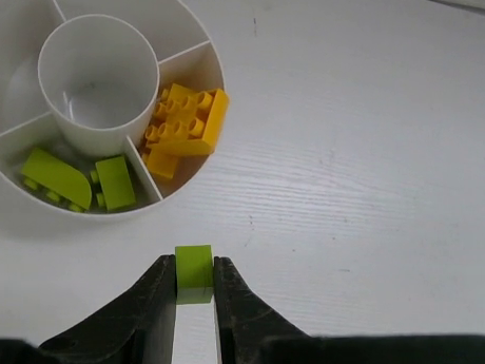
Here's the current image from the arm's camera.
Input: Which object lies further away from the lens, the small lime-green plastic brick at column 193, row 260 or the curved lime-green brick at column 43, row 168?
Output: the curved lime-green brick
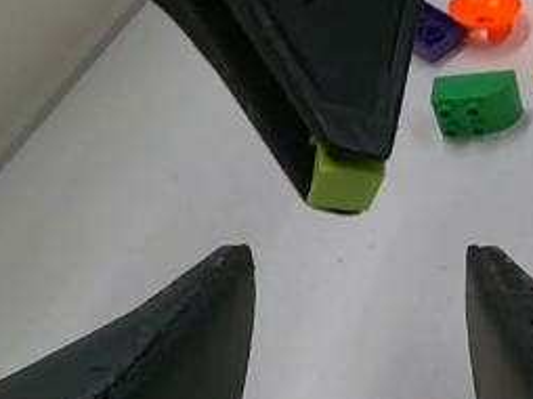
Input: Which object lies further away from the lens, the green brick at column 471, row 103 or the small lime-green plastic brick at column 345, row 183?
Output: the green brick
